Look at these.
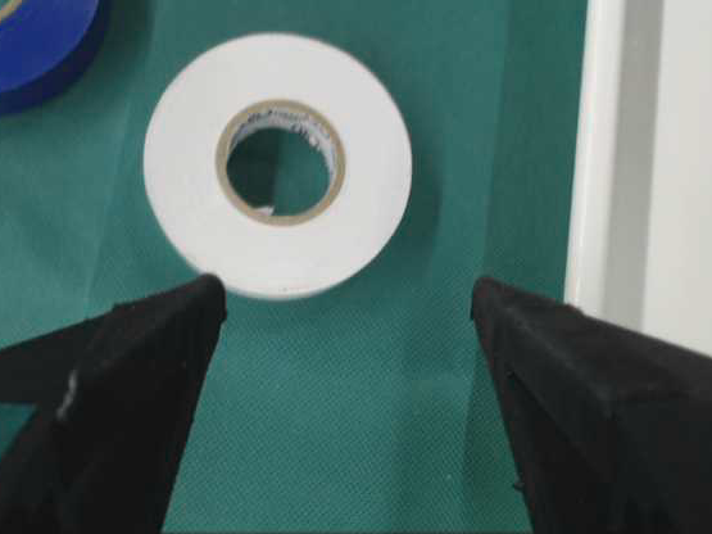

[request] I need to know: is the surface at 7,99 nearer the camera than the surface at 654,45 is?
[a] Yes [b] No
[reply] a
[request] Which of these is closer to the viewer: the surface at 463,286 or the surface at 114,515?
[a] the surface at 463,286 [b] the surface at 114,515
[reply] b
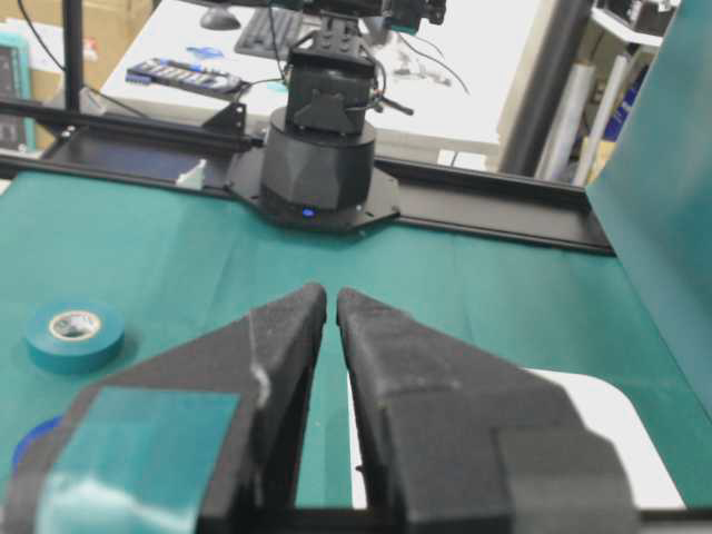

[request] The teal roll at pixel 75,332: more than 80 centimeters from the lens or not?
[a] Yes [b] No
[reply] b
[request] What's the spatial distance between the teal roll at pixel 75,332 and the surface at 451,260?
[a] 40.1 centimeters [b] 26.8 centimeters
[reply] a
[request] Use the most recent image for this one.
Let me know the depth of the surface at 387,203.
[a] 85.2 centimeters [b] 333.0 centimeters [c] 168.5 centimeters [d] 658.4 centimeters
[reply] a
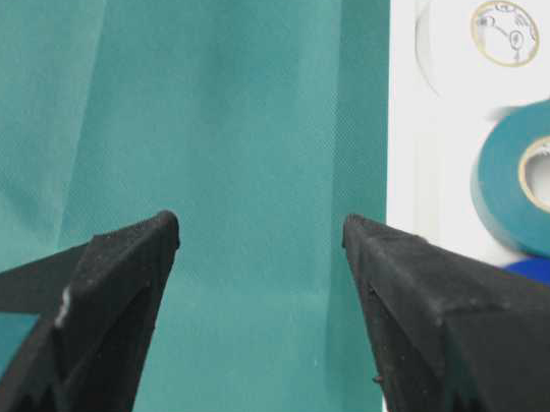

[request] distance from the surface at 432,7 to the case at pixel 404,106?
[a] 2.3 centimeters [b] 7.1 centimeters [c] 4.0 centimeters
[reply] b
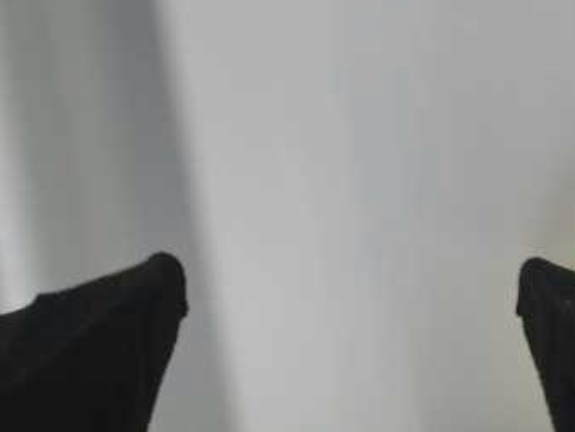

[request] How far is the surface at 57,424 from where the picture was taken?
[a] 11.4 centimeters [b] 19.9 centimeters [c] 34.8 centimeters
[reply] a
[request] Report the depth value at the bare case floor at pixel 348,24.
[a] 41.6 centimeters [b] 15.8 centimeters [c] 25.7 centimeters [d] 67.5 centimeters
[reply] c
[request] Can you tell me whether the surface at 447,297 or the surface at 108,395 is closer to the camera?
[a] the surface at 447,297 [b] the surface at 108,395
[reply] b
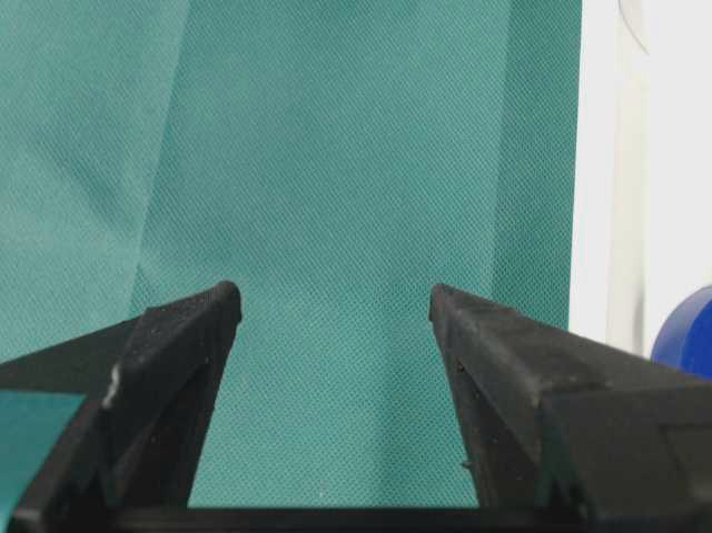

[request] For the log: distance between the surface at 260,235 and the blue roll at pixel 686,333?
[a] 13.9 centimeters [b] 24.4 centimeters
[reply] a
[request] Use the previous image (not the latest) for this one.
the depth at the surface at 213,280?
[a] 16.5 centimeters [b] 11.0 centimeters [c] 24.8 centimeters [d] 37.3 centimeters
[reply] c
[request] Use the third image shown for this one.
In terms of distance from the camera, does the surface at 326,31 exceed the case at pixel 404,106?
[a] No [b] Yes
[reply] b
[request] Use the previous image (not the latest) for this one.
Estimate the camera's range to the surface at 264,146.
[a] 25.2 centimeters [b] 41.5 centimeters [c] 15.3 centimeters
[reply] a
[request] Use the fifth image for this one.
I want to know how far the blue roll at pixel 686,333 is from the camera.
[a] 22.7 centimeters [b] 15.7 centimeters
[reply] a
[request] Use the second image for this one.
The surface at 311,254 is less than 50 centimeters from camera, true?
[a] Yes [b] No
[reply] b
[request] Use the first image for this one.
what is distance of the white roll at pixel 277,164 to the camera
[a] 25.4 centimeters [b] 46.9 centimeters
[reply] a
